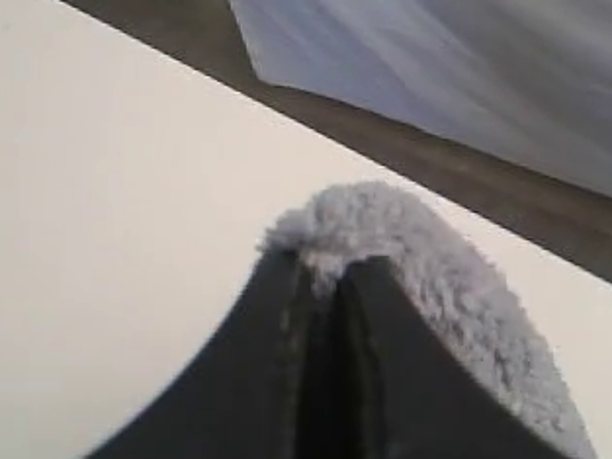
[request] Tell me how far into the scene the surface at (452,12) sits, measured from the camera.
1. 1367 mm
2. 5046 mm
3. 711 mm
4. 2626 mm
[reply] 1
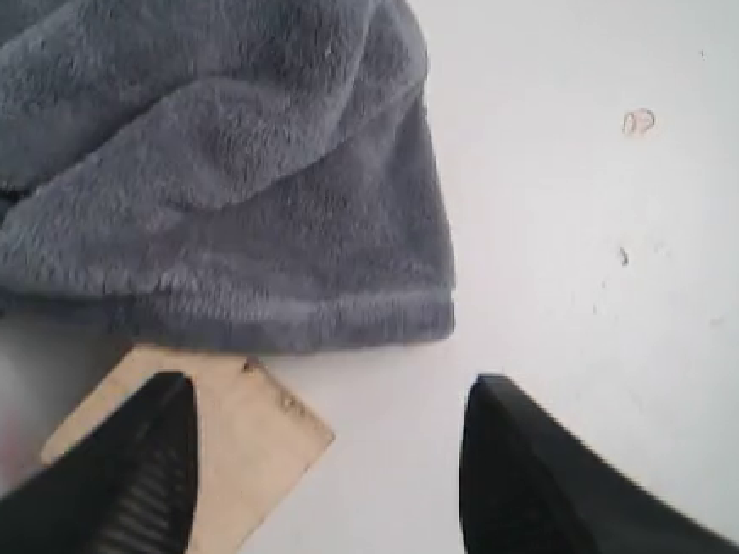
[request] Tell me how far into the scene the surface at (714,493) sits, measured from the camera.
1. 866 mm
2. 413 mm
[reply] 2
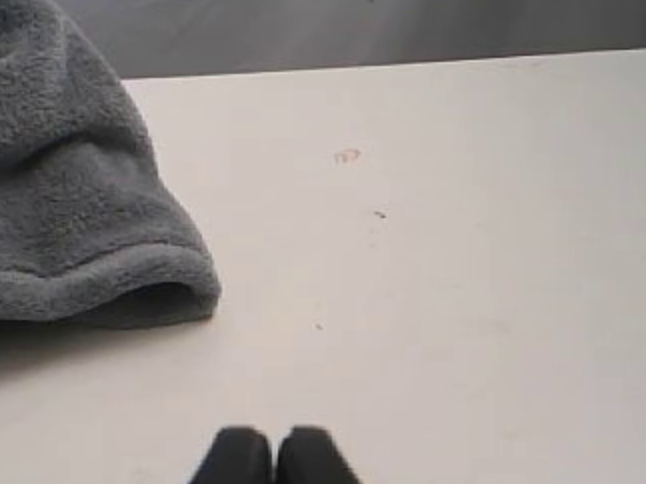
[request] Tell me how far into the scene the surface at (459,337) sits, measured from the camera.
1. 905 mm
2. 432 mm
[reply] 2
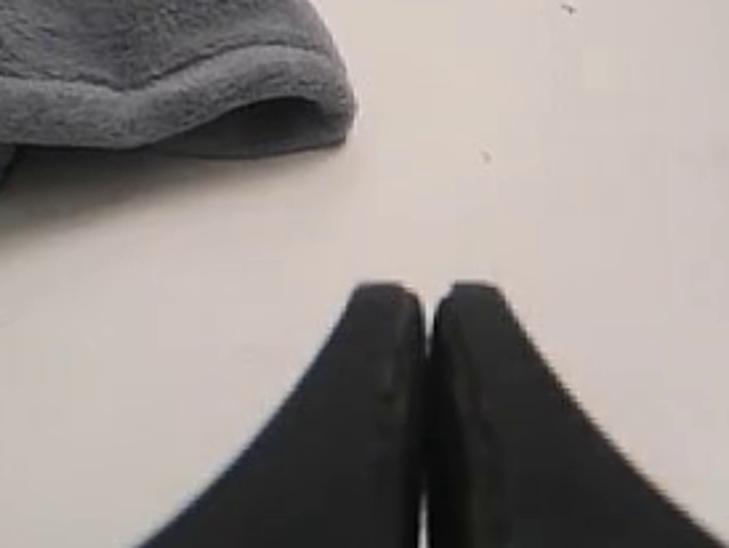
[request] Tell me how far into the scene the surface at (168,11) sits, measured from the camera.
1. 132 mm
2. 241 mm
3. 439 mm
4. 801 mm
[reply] 3
